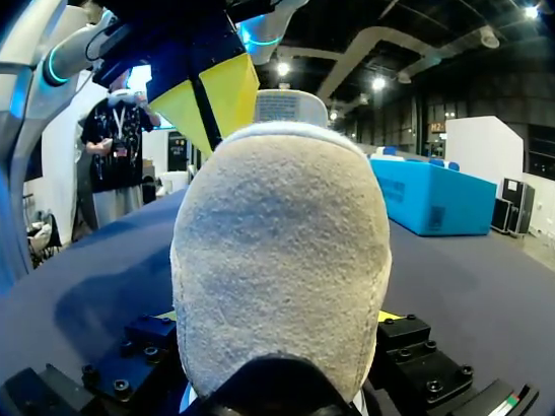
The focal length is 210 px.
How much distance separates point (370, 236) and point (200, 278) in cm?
4.9

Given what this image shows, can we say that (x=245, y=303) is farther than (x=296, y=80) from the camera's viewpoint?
No

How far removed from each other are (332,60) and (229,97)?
6.628m

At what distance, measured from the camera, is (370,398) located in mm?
76

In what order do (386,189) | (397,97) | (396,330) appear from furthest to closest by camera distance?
(397,97)
(386,189)
(396,330)

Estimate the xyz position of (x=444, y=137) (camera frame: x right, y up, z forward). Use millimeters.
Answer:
(4601, 2090, 4350)

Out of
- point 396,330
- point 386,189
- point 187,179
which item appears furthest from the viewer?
point 187,179

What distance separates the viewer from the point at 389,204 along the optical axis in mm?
469

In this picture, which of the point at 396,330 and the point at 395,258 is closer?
the point at 396,330

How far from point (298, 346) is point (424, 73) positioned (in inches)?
286.83

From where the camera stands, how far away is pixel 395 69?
4.605 metres

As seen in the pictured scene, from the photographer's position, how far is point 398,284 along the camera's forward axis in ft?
0.638

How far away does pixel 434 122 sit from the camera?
15.368 ft

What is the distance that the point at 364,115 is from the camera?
6.325 meters

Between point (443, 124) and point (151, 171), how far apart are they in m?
7.151

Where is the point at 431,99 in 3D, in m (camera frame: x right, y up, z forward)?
(4.628, 3.429, 4.626)

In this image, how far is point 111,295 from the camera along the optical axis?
14.8 cm

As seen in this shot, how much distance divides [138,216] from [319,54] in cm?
610.8

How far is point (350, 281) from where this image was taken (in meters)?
0.053

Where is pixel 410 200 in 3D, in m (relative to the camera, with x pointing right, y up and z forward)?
(0.275, 0.021, 0.383)

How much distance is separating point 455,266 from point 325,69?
6.678 meters

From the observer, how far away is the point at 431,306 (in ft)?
0.492

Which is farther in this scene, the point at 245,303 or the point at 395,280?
the point at 395,280
